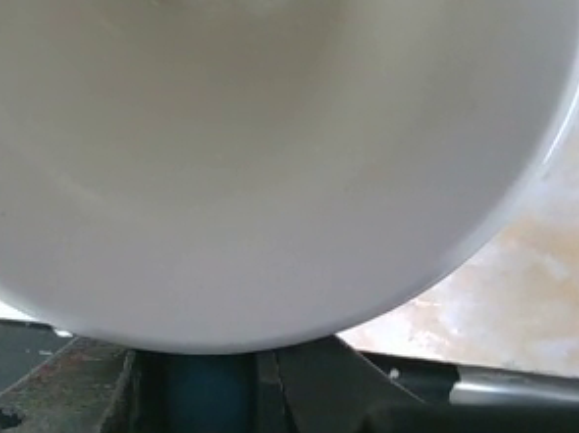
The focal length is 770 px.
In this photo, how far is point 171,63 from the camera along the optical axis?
0.13 metres

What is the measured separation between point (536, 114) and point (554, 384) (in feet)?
0.51

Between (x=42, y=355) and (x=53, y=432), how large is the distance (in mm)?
162

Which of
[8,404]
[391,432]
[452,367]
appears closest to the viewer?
[391,432]

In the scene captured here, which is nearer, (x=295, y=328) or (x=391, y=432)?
(x=391, y=432)

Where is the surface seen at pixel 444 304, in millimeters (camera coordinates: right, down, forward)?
(41, 24, 212)

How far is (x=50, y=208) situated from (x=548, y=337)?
0.16 metres

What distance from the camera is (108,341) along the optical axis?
9.4cm

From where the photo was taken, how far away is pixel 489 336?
0.22 meters

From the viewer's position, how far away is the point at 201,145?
11.3 cm

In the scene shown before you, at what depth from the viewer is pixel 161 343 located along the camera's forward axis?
9.1cm

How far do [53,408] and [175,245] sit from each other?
1.07 inches

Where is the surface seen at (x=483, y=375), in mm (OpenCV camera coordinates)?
(54, 44, 222)

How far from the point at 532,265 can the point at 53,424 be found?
15.8 cm

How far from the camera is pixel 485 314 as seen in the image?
21.3 centimetres

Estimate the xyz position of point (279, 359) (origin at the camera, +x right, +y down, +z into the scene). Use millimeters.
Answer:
(-1, 18, 96)

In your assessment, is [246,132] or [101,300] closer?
[101,300]

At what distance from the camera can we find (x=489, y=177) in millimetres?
90

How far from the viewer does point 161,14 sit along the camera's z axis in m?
0.14

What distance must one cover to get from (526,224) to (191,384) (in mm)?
123

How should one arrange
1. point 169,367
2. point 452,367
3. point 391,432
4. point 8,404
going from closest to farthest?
point 391,432
point 8,404
point 169,367
point 452,367

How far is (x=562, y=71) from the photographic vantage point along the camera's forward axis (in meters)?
0.09

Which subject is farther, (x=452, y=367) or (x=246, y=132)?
(x=452, y=367)
